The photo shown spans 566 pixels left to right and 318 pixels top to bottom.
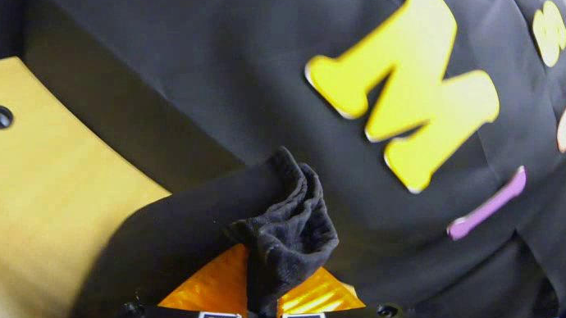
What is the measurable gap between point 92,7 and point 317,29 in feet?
1.104

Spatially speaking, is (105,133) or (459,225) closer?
(105,133)

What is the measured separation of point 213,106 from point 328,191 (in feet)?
0.819

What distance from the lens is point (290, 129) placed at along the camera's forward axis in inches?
14.94

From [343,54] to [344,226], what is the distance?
36.4 cm

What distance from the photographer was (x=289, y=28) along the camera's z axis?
30.5 cm

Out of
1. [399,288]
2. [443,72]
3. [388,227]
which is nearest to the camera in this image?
[443,72]

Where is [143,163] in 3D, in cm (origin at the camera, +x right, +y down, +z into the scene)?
(-23.5, 1.3, 40.1)

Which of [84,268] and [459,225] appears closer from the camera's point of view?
[84,268]

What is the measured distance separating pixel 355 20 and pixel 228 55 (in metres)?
0.185

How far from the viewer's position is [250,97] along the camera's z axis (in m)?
0.349

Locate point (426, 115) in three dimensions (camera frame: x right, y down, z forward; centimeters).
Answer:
(24.3, -7.7, 39.2)

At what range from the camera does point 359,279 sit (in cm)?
63.1

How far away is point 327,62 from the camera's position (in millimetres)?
334

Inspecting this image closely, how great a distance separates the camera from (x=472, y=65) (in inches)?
13.88

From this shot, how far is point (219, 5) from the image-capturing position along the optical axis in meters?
0.278

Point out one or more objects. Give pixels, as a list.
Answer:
- jeans (284,230)

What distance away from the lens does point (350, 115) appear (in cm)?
37.9
